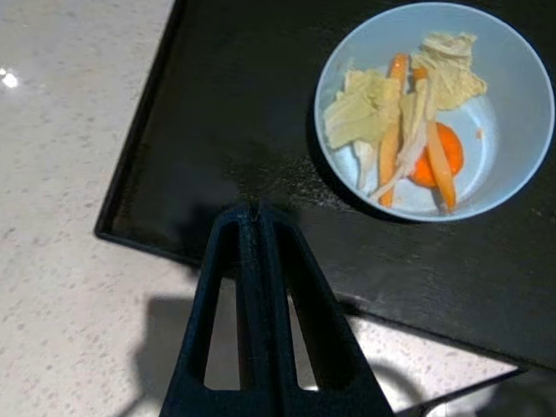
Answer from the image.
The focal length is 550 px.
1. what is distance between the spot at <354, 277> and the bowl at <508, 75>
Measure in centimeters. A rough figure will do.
Between the spot at <354, 277> and the bowl at <508, 75>, the distance is 14 centimeters.
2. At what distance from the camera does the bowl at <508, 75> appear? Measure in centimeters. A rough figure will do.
The bowl at <508, 75> is at a depth of 32 centimeters.
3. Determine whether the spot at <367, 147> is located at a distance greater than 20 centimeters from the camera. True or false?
True.
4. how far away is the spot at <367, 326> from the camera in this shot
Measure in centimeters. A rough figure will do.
The spot at <367, 326> has a depth from the camera of 34 centimeters.
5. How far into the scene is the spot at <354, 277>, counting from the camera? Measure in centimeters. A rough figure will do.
The depth at the spot at <354, 277> is 35 centimeters.
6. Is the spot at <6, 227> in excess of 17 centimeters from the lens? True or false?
True.
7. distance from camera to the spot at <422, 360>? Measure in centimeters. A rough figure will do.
The spot at <422, 360> lies at roughly 33 centimeters from the camera.
